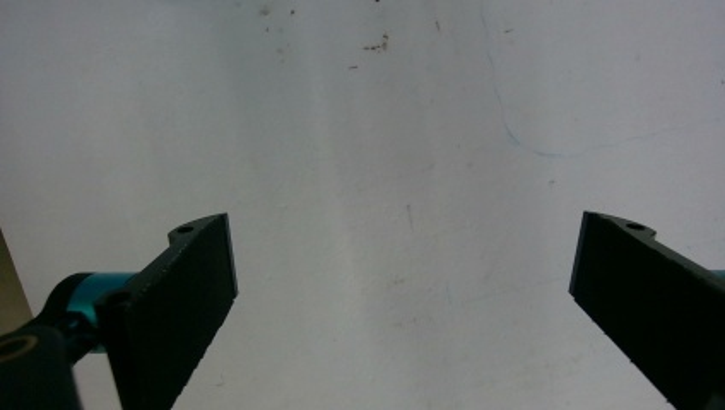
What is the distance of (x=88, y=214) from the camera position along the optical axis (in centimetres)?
21.7

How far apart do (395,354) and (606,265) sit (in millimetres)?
163

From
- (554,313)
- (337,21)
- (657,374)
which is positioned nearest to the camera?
(657,374)

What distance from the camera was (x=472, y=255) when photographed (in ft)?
0.715

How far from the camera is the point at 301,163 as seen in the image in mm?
212

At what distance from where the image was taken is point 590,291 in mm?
94

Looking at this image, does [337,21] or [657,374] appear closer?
[657,374]

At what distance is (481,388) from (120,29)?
297mm

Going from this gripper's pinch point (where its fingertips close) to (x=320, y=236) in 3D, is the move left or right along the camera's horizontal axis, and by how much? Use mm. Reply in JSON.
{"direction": "left", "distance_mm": 33}

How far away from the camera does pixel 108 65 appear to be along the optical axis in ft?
0.675

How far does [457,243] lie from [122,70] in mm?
213

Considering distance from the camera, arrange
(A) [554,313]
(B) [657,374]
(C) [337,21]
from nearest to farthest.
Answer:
(B) [657,374] < (C) [337,21] < (A) [554,313]

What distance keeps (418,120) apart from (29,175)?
0.227 meters

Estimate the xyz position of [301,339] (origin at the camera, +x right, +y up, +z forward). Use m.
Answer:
(-0.037, -0.082, 0.226)

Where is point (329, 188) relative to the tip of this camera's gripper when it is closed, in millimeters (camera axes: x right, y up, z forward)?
(-28, 16, 101)

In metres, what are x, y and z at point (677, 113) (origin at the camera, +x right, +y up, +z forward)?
(0.176, 0.051, 0.206)

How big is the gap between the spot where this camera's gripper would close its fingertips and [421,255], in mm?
112

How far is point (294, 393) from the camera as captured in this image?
0.232 m

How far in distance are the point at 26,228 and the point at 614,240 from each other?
0.290 metres

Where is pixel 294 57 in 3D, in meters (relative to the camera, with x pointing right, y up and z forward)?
(-0.037, 0.081, 0.204)

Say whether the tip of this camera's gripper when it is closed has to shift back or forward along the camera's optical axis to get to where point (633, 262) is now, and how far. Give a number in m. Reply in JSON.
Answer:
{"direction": "back", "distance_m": 0.033}

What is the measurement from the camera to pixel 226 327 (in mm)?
226

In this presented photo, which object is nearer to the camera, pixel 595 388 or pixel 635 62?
pixel 635 62

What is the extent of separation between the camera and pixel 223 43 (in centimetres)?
20.3

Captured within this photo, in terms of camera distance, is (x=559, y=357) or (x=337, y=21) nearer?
(x=337, y=21)

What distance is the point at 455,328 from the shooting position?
0.224 meters

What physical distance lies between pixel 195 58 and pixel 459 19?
14.6 centimetres
